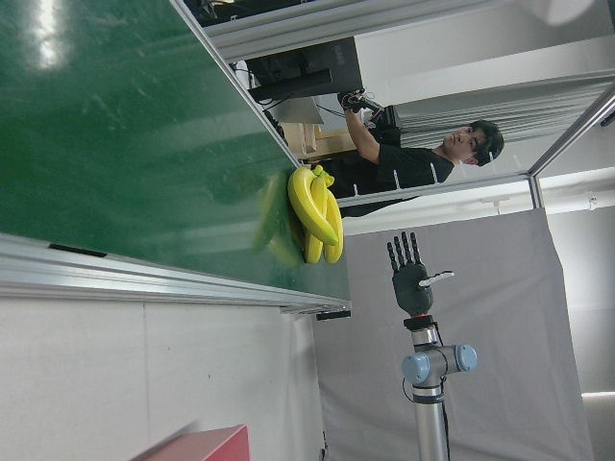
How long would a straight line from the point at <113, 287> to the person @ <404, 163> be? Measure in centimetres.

175.0 centimetres.

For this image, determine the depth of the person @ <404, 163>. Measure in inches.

74.8 inches.

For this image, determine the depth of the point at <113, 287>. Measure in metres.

0.263 metres.

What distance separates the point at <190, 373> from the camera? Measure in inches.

30.2 inches.

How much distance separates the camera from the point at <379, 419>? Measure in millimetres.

1681 millimetres.

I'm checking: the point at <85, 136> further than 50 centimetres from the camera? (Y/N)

N.

